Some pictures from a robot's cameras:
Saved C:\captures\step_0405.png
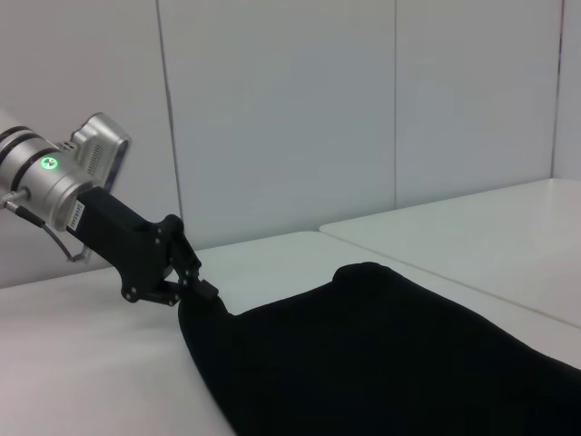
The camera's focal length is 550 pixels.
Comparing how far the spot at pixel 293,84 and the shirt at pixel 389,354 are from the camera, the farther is the spot at pixel 293,84.
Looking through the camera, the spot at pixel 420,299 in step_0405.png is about 22.0 inches away.
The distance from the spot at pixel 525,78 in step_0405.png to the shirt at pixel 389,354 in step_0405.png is 32.4 inches.
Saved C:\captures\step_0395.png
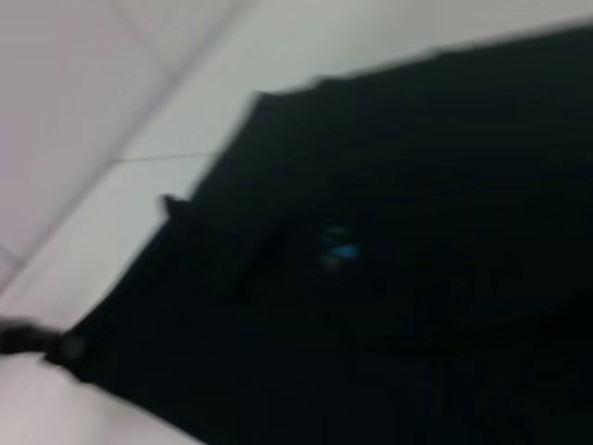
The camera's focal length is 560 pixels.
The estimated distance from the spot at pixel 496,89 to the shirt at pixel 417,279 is 8.1 inches.
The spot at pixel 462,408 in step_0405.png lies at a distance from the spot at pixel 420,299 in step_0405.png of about 7.3 inches.
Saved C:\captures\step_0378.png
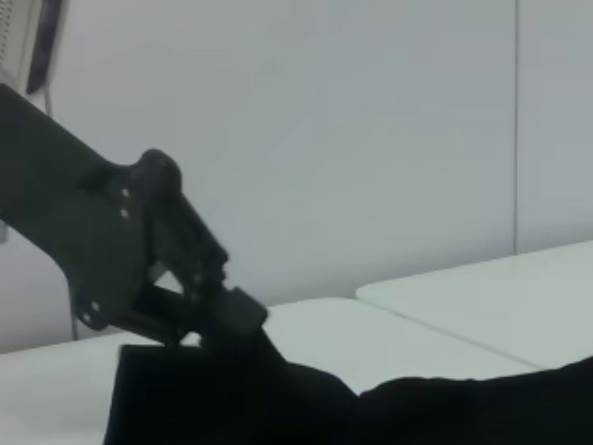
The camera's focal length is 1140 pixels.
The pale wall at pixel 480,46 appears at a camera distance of 37.4 inches.
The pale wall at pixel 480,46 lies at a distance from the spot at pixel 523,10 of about 2.0 inches.
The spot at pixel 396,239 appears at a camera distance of 37.3 inches.
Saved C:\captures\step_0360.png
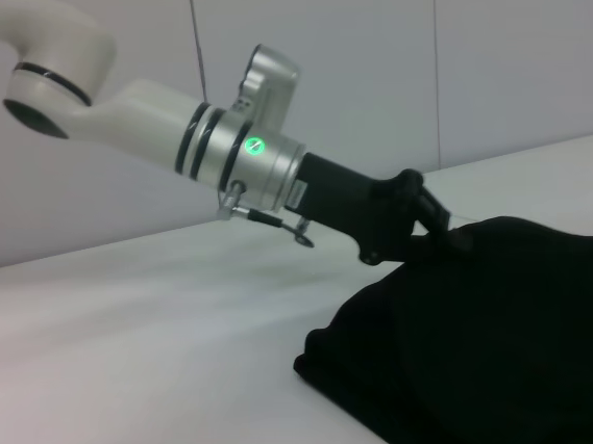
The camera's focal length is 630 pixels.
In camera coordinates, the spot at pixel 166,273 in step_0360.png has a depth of 26.8 inches.
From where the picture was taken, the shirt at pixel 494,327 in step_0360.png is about 17.0 inches away.
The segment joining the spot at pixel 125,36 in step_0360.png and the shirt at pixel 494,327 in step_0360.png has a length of 23.0 inches.
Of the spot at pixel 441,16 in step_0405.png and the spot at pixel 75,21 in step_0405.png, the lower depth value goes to the spot at pixel 75,21 in step_0405.png.
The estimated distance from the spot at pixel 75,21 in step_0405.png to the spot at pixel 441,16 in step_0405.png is 23.5 inches.
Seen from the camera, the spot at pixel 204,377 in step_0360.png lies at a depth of 17.8 inches.
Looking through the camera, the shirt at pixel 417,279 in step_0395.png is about 15.3 inches away.
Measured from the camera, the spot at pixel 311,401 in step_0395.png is 14.5 inches away.
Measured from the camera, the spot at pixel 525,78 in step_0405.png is 42.6 inches away.
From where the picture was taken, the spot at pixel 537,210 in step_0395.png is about 14.7 inches away.
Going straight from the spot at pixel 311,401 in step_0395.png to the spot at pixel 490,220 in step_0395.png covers 6.8 inches.
